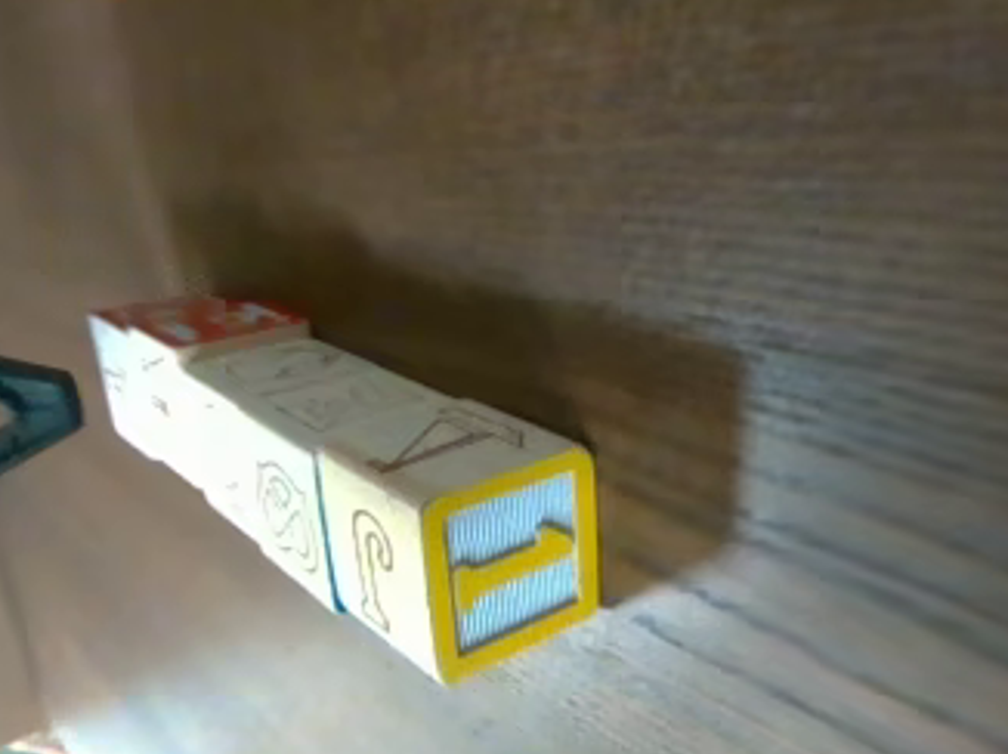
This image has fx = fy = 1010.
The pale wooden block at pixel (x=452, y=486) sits 13.8 cm from the camera.
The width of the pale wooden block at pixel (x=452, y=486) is 4.1 cm.
